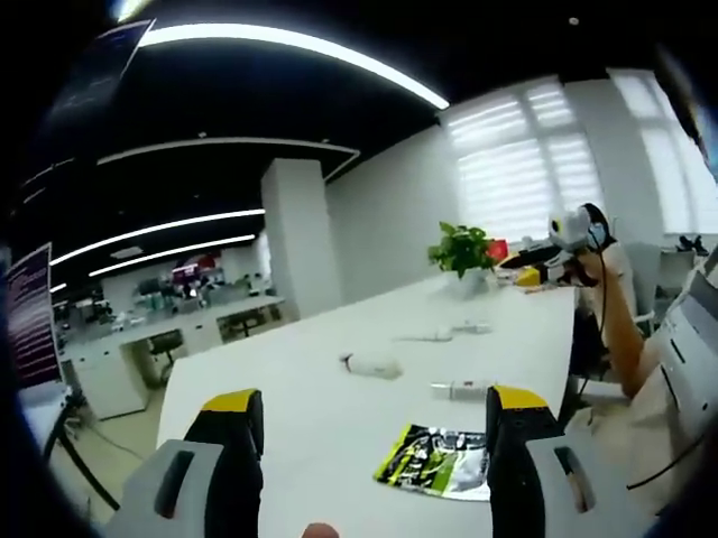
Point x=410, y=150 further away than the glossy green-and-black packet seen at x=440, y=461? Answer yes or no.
Yes.
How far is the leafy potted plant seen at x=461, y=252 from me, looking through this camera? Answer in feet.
~3.6 feet.
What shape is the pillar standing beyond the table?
It is a tall, rectangular block shape.
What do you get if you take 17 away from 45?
It's 28
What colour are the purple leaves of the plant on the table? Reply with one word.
Green
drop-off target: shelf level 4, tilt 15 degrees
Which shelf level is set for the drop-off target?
The drop-off target is set to shelf level 4.
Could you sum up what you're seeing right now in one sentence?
I see a bright office with a long white table holding a shiny packet, some tube-like items and a potted plant, with someone holding a device on the right and my gripper jaws in the foreground.
